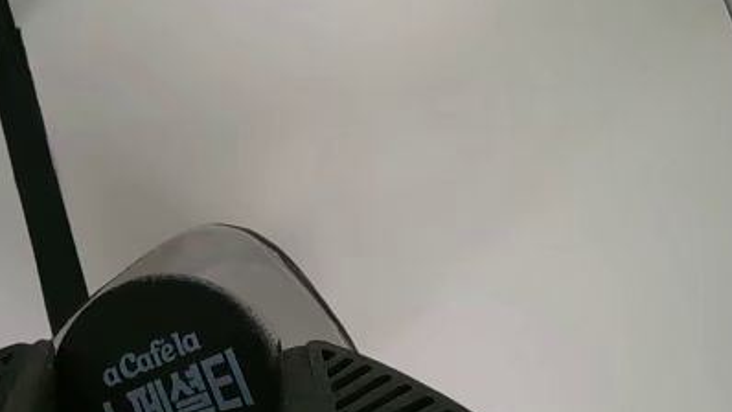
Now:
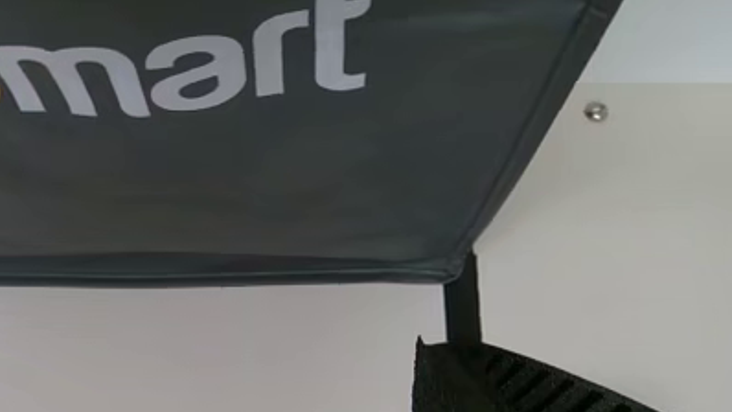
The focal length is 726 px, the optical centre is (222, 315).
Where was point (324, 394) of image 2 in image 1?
out of view
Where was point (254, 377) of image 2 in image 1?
out of view
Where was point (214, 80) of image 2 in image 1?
out of view
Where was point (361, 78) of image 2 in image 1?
out of view
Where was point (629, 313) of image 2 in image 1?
[200, 37]
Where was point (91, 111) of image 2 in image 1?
out of view
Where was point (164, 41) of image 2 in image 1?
out of view
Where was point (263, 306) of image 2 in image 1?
out of view
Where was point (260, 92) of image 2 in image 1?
out of view
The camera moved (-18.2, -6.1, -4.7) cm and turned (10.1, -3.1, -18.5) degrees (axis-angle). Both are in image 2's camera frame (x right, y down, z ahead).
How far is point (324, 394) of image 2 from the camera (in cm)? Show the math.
Match in image 1: out of view, so can't triangulate
Estimated depth ≈ 38.8 cm
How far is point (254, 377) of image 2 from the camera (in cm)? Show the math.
Match in image 1: out of view, so can't triangulate
Estimated depth ≈ 39.4 cm
